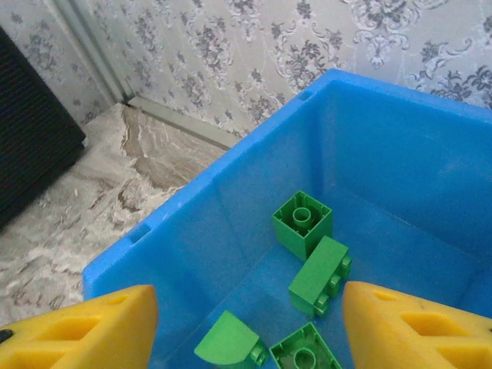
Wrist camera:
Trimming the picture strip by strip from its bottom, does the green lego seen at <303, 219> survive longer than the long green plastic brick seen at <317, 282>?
yes

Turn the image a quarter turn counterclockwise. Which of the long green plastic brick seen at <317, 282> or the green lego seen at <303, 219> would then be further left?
the green lego

